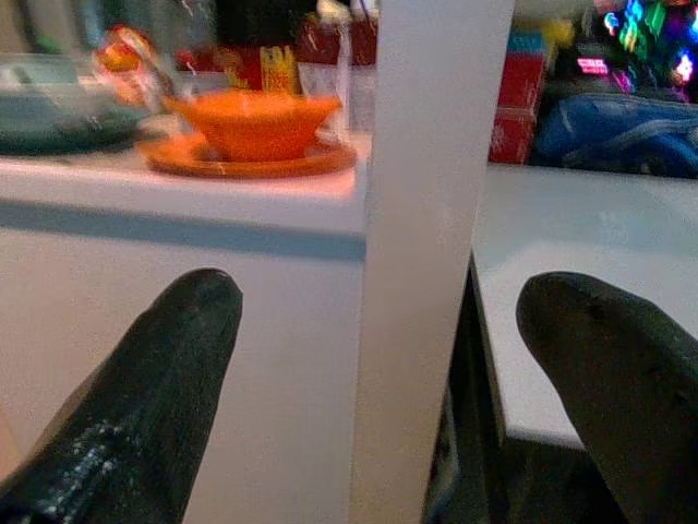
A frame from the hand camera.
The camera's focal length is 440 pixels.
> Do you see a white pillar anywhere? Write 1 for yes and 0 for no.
1
